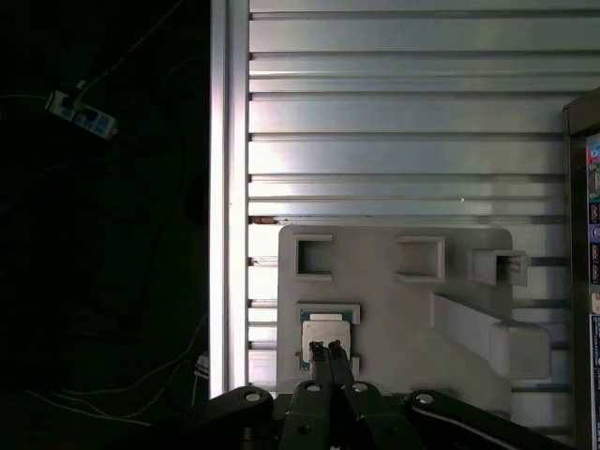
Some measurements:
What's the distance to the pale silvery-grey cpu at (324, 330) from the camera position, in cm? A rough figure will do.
~33 cm

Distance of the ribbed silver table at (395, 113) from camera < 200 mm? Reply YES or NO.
NO

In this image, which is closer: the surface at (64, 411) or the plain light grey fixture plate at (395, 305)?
the plain light grey fixture plate at (395, 305)

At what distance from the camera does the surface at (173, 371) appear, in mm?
~1185 mm

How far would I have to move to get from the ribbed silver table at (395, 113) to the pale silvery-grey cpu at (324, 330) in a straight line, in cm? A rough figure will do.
~21 cm

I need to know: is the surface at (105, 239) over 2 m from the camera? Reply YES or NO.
NO

